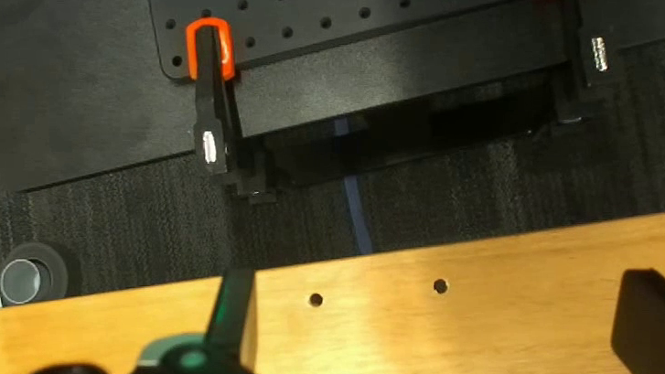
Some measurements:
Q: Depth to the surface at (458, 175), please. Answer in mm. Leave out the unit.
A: 1176
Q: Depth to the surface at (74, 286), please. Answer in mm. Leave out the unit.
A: 1222
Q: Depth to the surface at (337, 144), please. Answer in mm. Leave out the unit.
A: 1197
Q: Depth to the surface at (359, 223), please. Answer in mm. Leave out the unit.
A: 1193
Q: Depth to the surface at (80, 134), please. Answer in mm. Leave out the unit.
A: 470
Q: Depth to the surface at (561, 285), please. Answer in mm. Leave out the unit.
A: 411
